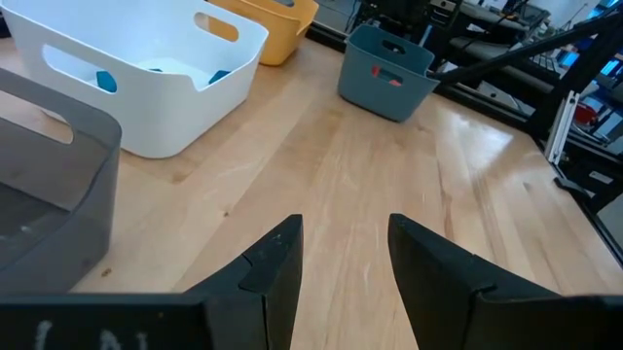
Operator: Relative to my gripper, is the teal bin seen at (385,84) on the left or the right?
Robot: right
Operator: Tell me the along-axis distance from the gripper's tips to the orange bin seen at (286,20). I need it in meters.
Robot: about 0.382 meters
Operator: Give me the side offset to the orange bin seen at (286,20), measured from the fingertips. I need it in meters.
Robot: left 0.049 meters
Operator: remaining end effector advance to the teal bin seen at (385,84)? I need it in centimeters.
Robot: about 36.0 centimeters
